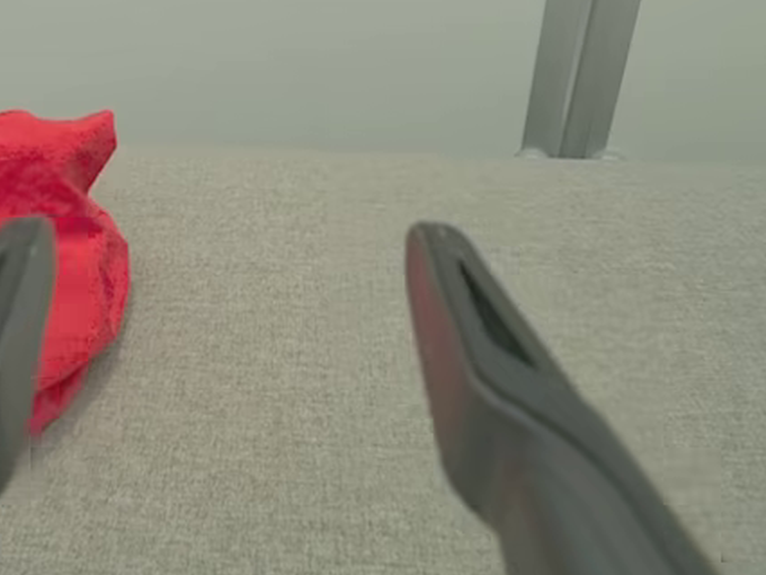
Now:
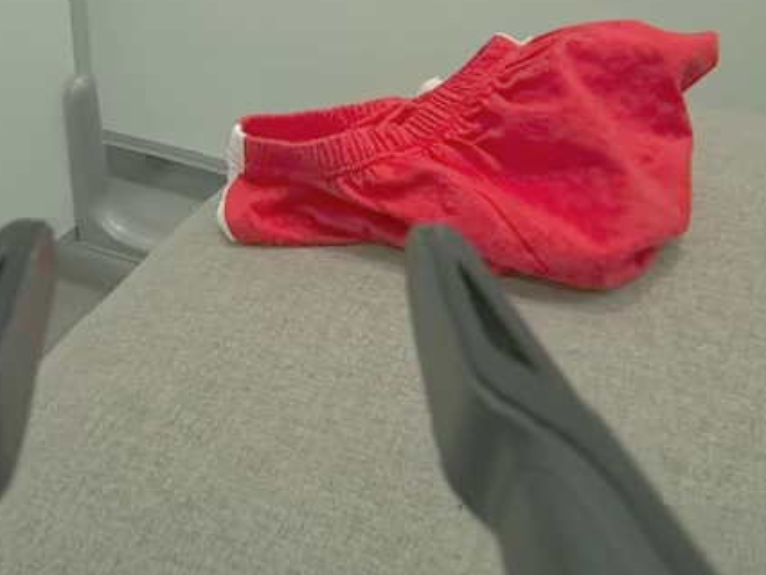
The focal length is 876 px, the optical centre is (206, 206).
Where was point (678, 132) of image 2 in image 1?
[87, 231]
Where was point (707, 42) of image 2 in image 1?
[98, 125]
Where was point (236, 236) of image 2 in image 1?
out of view
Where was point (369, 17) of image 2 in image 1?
out of view
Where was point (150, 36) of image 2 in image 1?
out of view
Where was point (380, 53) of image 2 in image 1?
out of view
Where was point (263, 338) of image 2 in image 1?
out of view
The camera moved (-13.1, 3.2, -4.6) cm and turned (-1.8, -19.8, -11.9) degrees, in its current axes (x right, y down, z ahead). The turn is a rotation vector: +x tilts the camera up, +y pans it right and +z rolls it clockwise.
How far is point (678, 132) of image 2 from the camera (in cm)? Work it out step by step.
In image 1: (87, 231)
Lens distortion: small
With the camera's turn undone = (87, 231) rotated by (1.8, 19.8, 11.9) degrees = (391, 210)
Parallax in x = 391 - 678 = -287 px
Pixels from centre = 391 - 206 = 185 px
Depth = (focal length · move right - pixels from centre · move ahead) / parallax = (876 · (-13.1) - 185 · (-4.6)) / (-287) = (-11475.6 - (-851)) / (-287) = -10624.6 / (-287) = 37.0 cm
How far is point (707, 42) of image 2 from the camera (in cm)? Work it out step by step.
In image 1: (98, 125)
Lens distortion: small
With the camera's turn undone = (98, 125) rotated by (1.8, 19.8, 11.9) degrees = (425, 106)
Parallax in x = 425 - 707 = -282 px
Pixels from centre = 425 - 206 = 219 px
Depth = (focal length · move right - pixels from centre · move ahead) / parallax = (876 · (-13.1) - 219 · (-4.6)) / (-282) = (-11475.6 - (-1007.4)) / (-282) = -10468.2 / (-282) = 37.1 cm
